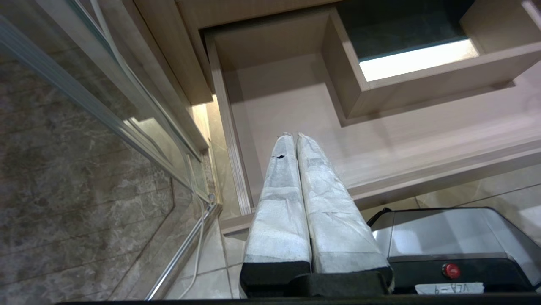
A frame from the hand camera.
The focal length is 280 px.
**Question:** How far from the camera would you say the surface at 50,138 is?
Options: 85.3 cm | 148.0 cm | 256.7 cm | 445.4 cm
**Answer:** 85.3 cm

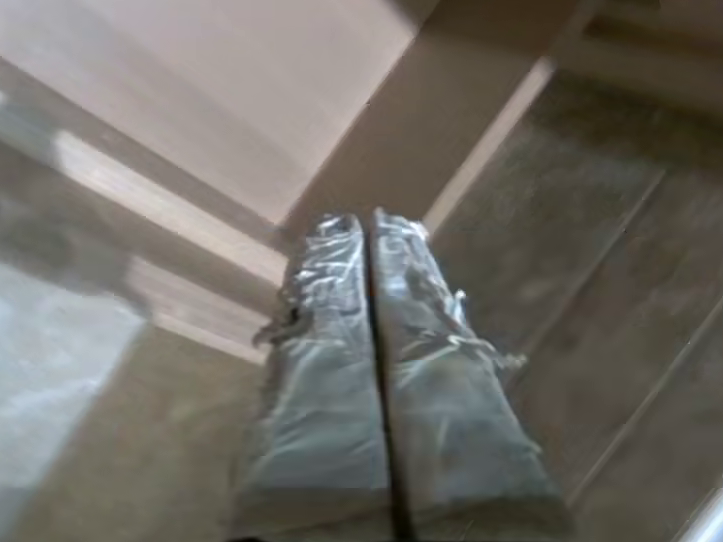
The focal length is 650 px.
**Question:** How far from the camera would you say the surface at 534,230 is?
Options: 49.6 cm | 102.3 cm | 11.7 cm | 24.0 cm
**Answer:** 49.6 cm

